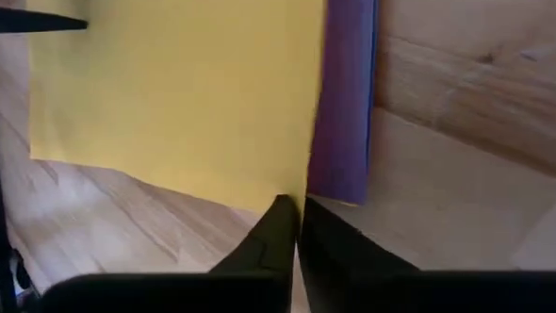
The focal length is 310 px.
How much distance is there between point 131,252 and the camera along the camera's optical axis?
209mm

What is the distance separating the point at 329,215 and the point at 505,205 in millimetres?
45

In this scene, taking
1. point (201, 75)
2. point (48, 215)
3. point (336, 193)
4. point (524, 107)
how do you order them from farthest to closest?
point (48, 215)
point (201, 75)
point (336, 193)
point (524, 107)

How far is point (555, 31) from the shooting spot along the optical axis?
6.8cm

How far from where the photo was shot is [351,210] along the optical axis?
104mm

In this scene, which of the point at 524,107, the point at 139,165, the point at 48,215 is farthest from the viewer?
the point at 48,215

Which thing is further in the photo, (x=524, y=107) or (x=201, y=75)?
(x=201, y=75)

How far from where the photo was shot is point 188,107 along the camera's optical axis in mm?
140

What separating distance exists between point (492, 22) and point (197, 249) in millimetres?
153

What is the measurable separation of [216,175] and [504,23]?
11.3cm

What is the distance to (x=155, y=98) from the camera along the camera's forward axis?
15.3cm

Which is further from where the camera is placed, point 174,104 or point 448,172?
point 174,104

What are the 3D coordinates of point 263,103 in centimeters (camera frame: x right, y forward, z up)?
(-0.6, 11.5, 2.0)

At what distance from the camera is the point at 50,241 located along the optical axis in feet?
1.04

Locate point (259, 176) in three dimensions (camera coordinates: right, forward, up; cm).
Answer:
(-0.8, 12.4, -0.8)

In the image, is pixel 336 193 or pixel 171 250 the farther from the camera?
pixel 171 250

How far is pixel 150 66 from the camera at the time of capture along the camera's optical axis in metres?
0.15

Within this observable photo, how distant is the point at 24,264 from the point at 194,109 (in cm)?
43.7

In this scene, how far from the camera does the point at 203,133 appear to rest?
5.45 inches

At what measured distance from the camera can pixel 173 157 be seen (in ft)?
0.51

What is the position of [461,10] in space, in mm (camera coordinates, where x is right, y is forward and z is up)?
(45, 77, 36)

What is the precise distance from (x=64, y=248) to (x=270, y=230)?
0.31 meters

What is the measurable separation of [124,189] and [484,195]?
19.4 cm
